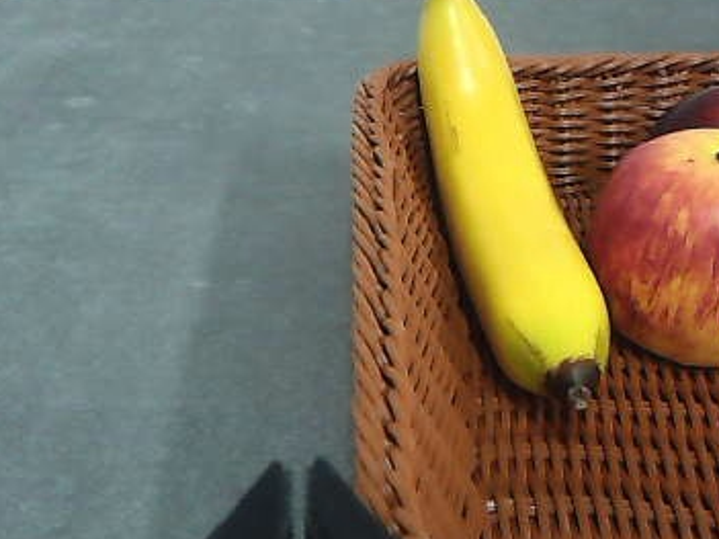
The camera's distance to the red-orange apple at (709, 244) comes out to 282mm.
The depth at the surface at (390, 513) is 193mm.
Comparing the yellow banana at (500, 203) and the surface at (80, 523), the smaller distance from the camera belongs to the surface at (80, 523).
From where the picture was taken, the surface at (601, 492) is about 268mm away.
